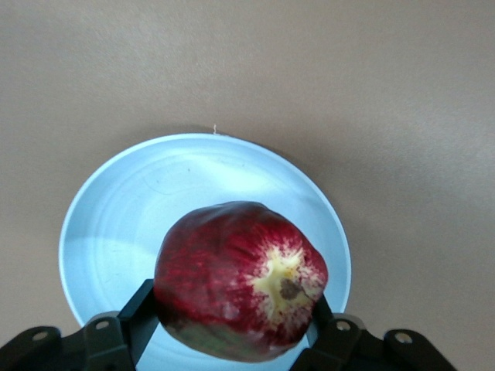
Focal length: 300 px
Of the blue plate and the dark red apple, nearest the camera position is the dark red apple.
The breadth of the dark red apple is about 3 inches.
